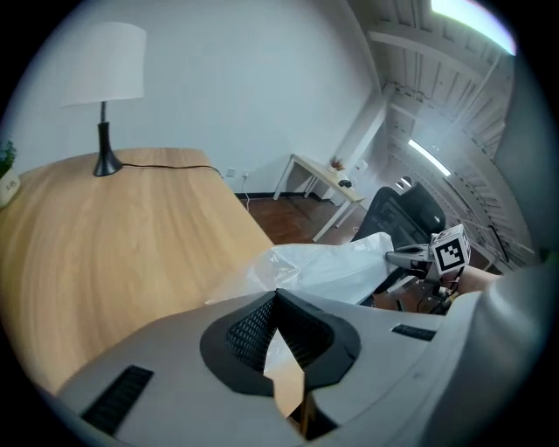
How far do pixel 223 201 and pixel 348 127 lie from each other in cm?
248.0

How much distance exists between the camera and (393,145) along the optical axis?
2902 mm

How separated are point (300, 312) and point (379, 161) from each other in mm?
4853

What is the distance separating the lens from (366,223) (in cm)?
60.7

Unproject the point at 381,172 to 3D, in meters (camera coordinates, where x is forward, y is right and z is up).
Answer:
(3.539, 3.319, 1.554)

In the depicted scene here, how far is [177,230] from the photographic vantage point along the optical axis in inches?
8.00

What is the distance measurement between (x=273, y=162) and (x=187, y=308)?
1.561m

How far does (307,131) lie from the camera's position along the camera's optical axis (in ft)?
4.640

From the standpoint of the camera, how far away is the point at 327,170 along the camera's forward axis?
1.753 metres

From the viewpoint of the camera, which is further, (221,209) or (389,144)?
(389,144)

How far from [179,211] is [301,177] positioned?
6.628ft

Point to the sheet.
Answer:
(332,266)

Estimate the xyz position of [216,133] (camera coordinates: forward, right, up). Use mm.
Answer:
(877, -498, 689)

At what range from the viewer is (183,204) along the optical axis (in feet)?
0.822

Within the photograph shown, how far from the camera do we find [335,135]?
176.9 cm

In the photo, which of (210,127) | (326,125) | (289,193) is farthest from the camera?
(289,193)

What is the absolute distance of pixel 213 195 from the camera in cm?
31.7

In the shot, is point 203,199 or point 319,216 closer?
point 203,199
